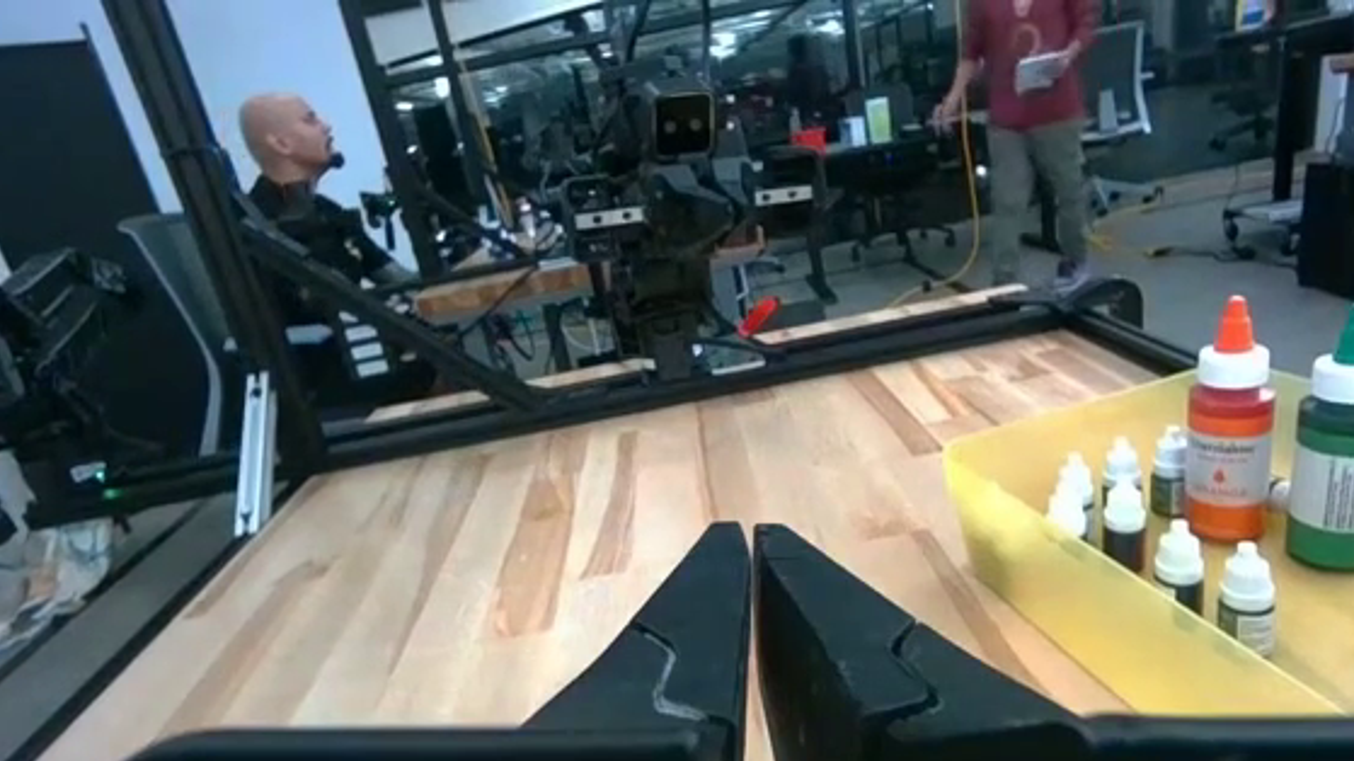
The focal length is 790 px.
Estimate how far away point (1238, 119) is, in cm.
434.4
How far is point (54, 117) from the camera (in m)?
2.574
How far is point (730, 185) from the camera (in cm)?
52.1
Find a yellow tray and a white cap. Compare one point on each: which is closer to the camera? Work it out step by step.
Yellow tray: at (1151, 650), depth ~ 28.1 cm
White cap: at (1178, 561), depth ~ 33.0 cm
Comparison: 28.1 < 33.0
Answer: yellow tray
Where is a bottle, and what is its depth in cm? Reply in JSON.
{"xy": [1350, 410], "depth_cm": 32.7}
